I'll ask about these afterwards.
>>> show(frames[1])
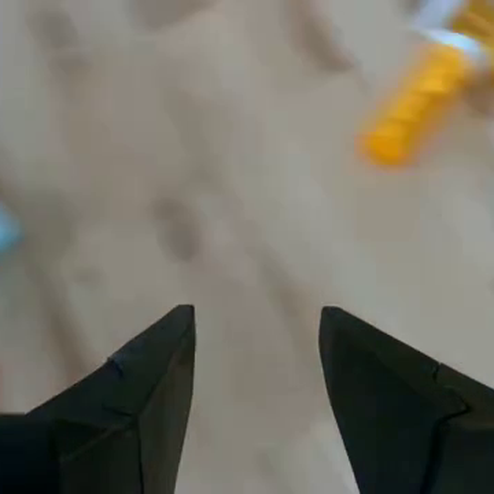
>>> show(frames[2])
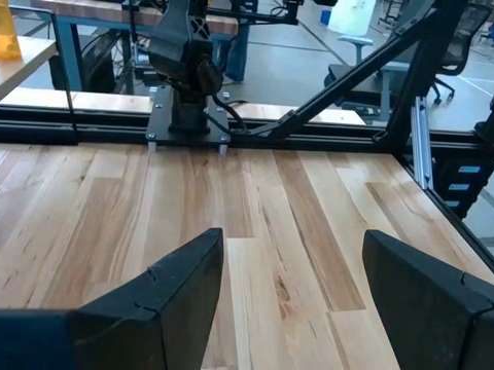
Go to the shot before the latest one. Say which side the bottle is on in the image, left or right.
right

